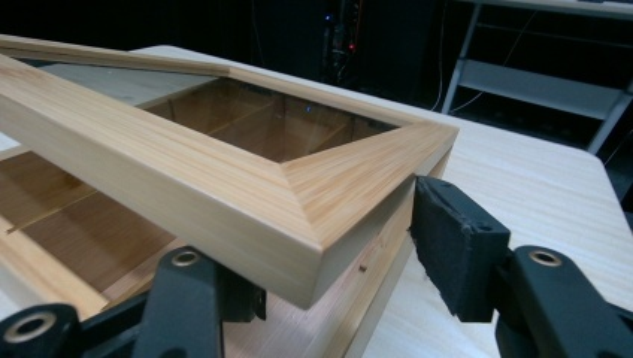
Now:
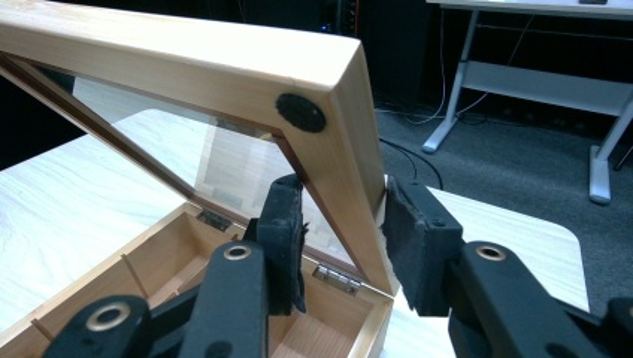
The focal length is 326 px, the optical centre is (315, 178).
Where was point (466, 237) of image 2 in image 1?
[494, 151]
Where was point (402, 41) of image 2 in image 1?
[404, 34]
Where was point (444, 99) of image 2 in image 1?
[439, 97]
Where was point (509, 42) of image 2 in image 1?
[507, 43]
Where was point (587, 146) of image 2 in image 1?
hidden
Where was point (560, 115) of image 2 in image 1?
[548, 120]
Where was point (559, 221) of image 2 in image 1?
hidden
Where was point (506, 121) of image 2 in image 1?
[498, 123]
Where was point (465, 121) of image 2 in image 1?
hidden
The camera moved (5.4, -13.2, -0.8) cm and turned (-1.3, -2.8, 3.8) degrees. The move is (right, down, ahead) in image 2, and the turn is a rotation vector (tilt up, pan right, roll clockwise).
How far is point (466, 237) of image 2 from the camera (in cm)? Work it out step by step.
Match in image 1: (494, 151)
Lens distortion: small
Corrected for the turn = (494, 151) rotated by (1.3, 2.8, -3.8) degrees = (513, 130)
Parallax in y = 130 - 237 = -107 px
Pixels from centre = 130 - 178 = -48 px
Depth = (focal length * move down - pixels from centre * move ahead) / parallax = (326 * (-13.2) - (-48) * (-0.8)) / (-107) = (-4303.2 - 38.4) / (-107) = -4341.6 / (-107) = 40.6 cm
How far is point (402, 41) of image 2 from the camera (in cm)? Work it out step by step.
Match in image 1: (404, 34)
Lens distortion: small
Corrected for the turn = (404, 34) rotated by (1.3, 2.8, -3.8) degrees = (412, 17)
Parallax in y = 17 - 41 = -24 px
Pixels from centre = 17 - 178 = -161 px
Depth = (focal length * move down - pixels from centre * move ahead) / parallax = (326 * (-13.2) - (-161) * (-0.8)) / (-24) = (-4303.2 - 128.8) / (-24) = -4432 / (-24) = 184.7 cm
